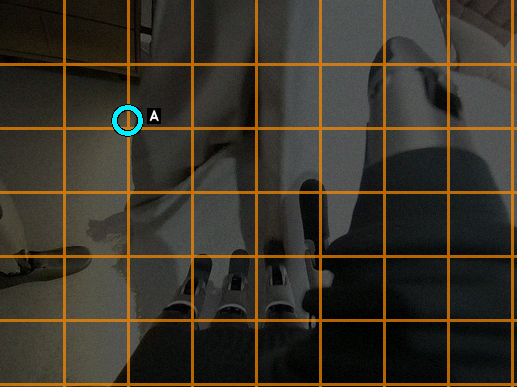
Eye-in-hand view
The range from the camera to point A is 723 mm.
